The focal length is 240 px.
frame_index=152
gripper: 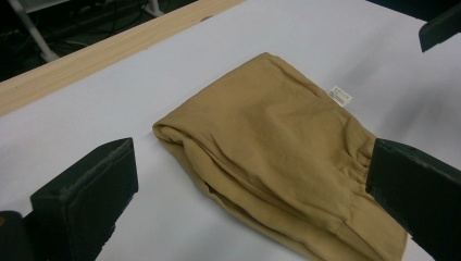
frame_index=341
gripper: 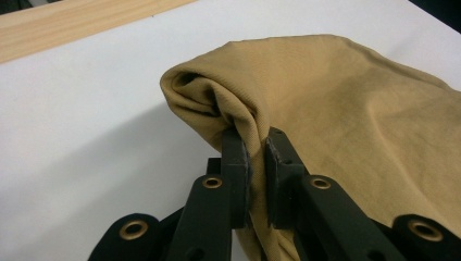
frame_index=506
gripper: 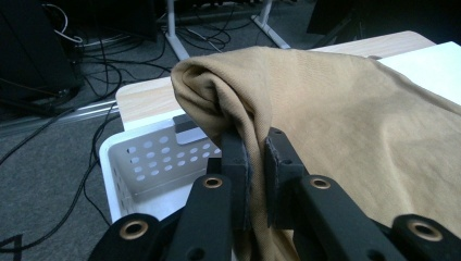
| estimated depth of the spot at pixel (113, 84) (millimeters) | 1304 |
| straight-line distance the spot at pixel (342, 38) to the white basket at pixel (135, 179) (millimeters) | 1762 |
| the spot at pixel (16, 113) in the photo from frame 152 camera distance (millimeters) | 259 |
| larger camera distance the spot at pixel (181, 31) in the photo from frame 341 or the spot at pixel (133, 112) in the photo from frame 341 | spot at pixel (181, 31) in the photo from frame 341 |
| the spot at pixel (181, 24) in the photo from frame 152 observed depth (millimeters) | 419 |
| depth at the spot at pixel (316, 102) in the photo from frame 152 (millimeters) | 257 |
